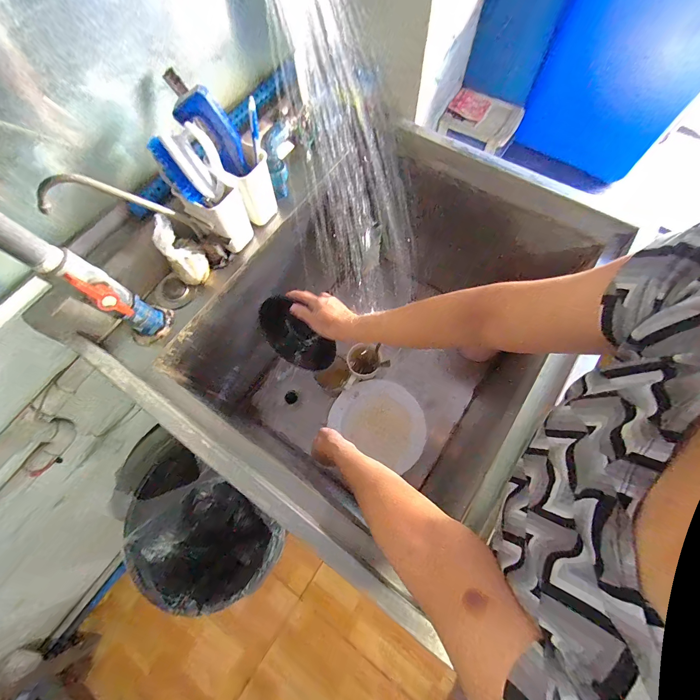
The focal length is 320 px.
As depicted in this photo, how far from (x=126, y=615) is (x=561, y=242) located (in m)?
1.918

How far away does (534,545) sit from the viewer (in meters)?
0.254

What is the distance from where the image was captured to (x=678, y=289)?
0.211m

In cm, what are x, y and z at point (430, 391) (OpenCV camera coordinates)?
(23.0, 11.7, 91.1)

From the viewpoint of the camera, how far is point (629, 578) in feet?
0.590

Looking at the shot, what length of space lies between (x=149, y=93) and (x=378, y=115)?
400mm

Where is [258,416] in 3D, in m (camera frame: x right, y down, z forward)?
(-0.251, 0.180, 0.876)

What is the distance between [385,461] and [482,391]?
1.051ft

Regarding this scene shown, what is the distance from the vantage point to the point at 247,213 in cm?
57.1

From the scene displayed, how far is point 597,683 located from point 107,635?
1.732 metres

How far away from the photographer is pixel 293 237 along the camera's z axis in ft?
3.034

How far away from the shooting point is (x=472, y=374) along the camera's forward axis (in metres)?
0.866

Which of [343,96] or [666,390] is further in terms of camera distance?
[343,96]

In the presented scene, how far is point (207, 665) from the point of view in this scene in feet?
3.808

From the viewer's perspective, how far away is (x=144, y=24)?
423mm

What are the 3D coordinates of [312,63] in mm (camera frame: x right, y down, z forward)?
(-66, -503, 563)

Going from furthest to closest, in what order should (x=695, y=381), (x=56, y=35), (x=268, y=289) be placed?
(x=268, y=289), (x=56, y=35), (x=695, y=381)

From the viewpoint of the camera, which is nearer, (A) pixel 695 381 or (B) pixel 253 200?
(A) pixel 695 381

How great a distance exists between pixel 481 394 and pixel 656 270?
673 millimetres

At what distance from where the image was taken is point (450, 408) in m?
0.898

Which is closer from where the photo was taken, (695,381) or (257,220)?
(695,381)

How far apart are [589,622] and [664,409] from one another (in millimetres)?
138

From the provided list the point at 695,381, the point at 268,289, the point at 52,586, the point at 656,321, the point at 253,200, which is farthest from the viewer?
the point at 52,586
